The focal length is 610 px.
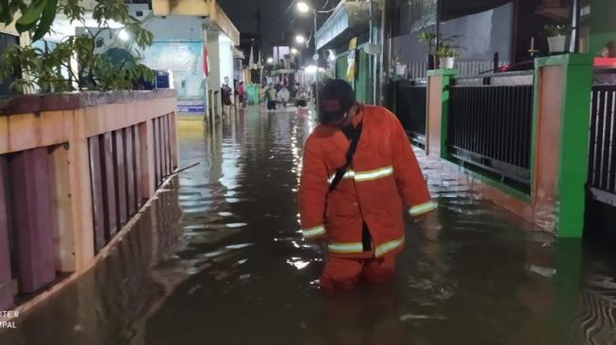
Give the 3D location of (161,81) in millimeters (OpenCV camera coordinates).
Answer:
(-2491, -1551, 10430)

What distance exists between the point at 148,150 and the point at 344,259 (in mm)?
4003

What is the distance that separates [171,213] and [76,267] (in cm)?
227

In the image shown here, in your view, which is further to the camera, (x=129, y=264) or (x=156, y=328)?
(x=129, y=264)

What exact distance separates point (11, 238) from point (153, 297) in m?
1.06

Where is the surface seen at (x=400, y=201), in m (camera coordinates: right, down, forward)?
(0.67, 0.21, 4.45)

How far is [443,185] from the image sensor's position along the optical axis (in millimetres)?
8711

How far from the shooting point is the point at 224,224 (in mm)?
6473

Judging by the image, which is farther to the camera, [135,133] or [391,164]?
[135,133]

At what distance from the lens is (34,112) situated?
4.19 m

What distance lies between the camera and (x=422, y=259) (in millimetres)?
5227

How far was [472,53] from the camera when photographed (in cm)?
1518

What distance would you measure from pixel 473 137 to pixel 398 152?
15.1 feet

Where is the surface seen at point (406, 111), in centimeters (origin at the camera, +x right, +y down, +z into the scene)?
(217, -134, 1352)

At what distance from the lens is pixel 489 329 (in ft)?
12.3

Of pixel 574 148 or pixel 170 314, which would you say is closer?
pixel 170 314

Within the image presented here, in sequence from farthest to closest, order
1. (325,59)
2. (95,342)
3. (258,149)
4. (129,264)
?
1. (325,59)
2. (258,149)
3. (129,264)
4. (95,342)

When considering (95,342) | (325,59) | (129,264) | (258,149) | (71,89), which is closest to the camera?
(95,342)

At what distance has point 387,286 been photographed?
4531 millimetres

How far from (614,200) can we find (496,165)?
218 cm

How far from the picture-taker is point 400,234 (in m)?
4.33

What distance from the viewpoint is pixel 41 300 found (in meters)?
4.23

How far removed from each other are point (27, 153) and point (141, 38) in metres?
2.58
